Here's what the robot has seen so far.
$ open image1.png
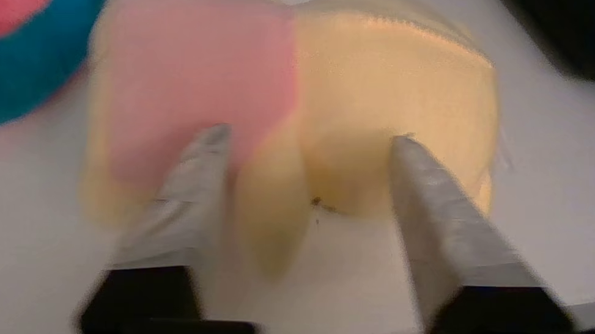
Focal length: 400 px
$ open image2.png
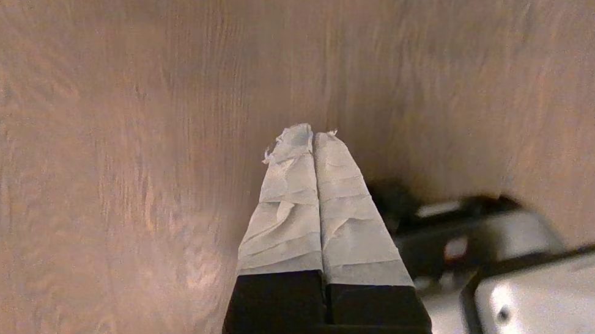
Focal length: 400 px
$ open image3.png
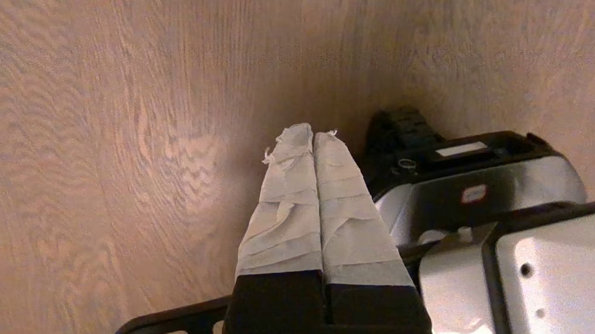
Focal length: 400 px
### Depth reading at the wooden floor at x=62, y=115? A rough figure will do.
55 centimetres

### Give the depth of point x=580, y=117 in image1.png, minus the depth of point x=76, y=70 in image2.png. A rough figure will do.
-30 centimetres

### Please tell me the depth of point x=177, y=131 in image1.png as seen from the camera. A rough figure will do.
15 centimetres

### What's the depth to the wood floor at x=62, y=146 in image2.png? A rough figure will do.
59 centimetres

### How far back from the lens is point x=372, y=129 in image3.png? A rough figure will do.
69 centimetres

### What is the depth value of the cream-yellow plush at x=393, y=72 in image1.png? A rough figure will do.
16 centimetres

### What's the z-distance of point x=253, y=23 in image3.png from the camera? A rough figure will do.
56 centimetres

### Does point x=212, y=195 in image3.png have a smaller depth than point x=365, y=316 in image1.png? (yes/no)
No

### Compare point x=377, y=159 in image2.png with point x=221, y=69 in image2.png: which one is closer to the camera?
Point x=221, y=69 in image2.png

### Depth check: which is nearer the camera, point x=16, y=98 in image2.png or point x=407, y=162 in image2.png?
Point x=16, y=98 in image2.png

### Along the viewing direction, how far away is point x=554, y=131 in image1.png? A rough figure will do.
25 centimetres

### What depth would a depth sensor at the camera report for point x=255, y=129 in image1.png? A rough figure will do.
15 centimetres

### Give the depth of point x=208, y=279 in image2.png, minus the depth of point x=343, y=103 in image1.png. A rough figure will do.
57 centimetres

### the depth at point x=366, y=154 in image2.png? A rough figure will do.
74 centimetres

